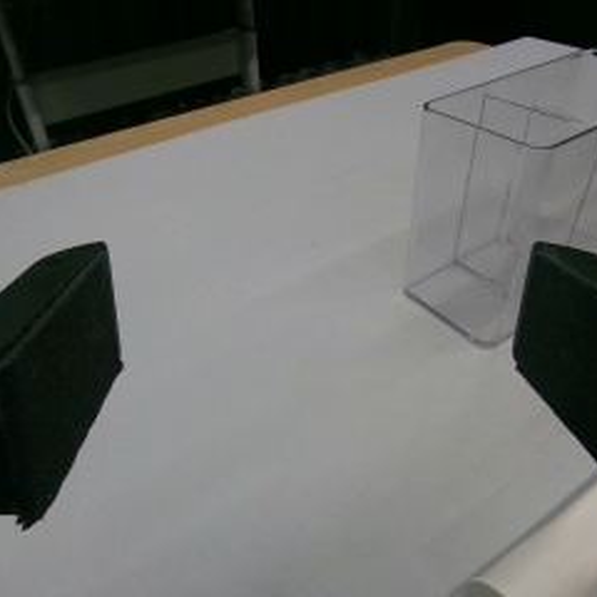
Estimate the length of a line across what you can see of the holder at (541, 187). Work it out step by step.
Actual size ≈ 16.3 cm
Opposite edges: (455, 329), (588, 50)
Size in pixels = √((588 − 455)² + (329 − 50)²) = 309 px
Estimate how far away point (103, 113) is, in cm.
182.1
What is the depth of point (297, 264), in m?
0.322
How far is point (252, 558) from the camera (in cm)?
18.9
